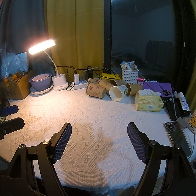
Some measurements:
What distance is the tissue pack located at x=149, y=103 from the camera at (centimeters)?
about 33.2 cm
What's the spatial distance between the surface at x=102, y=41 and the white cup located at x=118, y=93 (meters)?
about 0.367 m
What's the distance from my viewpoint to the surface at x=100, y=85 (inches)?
about 18.9 in
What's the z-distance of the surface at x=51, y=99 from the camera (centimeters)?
about 44.6 cm
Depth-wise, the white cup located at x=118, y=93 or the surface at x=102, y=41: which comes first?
the white cup located at x=118, y=93
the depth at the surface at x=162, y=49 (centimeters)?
about 69.5 cm
